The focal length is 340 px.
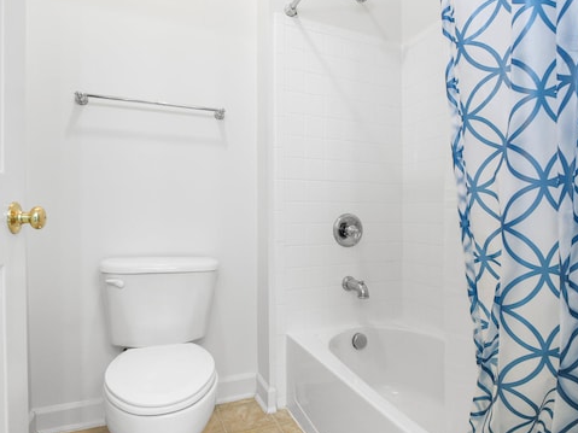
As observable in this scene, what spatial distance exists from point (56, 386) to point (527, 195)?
1864mm

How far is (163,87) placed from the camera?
1.62 m

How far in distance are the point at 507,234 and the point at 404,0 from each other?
1.78 metres

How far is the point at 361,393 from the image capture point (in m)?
1.10

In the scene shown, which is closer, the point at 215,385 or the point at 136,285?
the point at 215,385

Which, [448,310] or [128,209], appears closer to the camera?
[448,310]

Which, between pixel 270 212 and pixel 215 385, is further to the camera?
pixel 270 212

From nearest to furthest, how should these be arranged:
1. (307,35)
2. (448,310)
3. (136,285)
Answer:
(448,310) < (136,285) < (307,35)

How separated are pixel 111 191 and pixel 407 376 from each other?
1653 millimetres

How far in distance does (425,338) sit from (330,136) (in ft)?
3.60

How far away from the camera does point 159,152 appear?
161 cm

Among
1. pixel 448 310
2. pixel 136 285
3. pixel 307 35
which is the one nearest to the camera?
pixel 448 310

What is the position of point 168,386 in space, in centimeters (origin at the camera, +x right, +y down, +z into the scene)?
(-37, 52, 105)

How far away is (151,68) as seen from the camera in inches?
62.9

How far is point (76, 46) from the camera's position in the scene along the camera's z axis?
1.50 metres

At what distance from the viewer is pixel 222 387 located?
5.61ft

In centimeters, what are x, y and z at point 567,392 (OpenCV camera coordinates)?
(45, 28, 53)

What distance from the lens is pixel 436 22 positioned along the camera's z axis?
1643mm

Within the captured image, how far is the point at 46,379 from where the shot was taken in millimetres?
1488

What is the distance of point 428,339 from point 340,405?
2.08ft

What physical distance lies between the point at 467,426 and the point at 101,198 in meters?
1.61

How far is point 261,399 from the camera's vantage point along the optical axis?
169 centimetres

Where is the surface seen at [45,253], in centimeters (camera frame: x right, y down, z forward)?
(-103, 16, 147)
